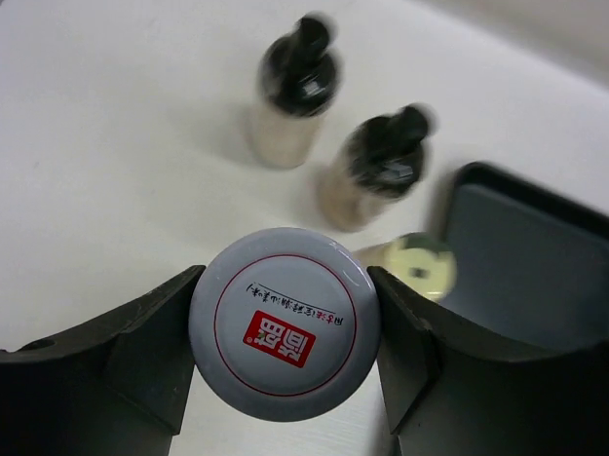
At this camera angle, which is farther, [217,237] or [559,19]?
[559,19]

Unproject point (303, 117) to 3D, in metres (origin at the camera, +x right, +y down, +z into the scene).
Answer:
(-0.001, -0.081, 0.281)

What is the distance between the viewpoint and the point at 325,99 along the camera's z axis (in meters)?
0.275

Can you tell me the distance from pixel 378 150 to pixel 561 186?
0.999 feet

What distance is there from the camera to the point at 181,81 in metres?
0.372

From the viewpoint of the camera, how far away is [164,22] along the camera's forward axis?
385 mm

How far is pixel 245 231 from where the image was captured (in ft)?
1.130

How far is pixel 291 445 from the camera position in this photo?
0.304 m

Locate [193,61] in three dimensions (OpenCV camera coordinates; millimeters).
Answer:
(-112, -167, 380)

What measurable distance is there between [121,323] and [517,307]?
1.299 feet

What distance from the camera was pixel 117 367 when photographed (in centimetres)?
7.8

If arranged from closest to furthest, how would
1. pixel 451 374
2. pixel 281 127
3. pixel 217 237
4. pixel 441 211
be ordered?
pixel 451 374
pixel 281 127
pixel 217 237
pixel 441 211

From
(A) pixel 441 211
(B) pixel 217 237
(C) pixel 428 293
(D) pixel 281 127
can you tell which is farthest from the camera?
(A) pixel 441 211

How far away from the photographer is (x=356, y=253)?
358mm

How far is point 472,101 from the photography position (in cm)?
44.4

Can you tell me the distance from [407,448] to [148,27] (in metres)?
0.427

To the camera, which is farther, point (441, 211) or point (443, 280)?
point (441, 211)

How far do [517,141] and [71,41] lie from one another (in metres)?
0.485

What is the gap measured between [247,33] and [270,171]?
0.159 meters

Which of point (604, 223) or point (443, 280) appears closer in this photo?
point (443, 280)

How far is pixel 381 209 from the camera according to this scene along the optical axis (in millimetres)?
302

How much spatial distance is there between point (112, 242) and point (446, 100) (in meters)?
0.380

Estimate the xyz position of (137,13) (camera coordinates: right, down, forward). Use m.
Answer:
(-0.169, -0.218, 0.382)
